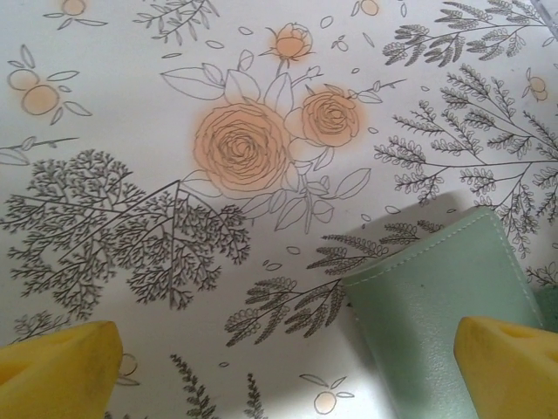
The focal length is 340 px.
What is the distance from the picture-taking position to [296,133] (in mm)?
145

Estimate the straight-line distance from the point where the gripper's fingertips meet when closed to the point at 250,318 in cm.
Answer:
3.6

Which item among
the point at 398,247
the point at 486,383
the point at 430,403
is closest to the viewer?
the point at 486,383

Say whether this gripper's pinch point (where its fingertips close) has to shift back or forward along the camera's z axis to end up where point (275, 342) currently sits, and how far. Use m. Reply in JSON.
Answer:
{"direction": "forward", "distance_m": 0.033}

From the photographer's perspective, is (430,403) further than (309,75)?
No

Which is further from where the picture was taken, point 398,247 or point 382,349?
point 398,247

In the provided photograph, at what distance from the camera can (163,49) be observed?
14.1 cm

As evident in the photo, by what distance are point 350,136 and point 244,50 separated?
0.06 metres

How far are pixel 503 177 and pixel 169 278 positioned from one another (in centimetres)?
15.8

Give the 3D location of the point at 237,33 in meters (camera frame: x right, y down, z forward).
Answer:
(-0.020, -0.078, 0.149)

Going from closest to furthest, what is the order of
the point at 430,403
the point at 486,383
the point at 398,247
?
the point at 486,383 < the point at 430,403 < the point at 398,247

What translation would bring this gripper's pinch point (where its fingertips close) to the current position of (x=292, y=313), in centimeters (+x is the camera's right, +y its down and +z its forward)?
(0.2, 0.5, 3.7)

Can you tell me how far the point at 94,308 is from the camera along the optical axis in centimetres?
11.7

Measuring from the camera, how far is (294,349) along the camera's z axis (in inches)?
5.04

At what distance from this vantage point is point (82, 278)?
11.8 cm

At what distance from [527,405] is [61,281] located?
136 mm

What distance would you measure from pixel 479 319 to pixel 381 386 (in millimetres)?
62

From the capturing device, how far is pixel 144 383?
0.12 meters

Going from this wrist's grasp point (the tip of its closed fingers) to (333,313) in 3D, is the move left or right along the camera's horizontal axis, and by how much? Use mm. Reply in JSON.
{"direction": "right", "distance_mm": 18}

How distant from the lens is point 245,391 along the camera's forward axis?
122mm

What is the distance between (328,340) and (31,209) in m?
0.12

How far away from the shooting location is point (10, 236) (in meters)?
0.12

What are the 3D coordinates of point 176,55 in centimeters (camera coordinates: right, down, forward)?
(-4.4, -6.5, 14.1)

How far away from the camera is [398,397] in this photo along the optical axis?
4.77 inches

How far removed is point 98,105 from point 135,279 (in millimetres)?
69

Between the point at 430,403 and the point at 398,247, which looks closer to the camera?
the point at 430,403

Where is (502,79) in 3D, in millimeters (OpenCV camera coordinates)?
(115, -68, 174)
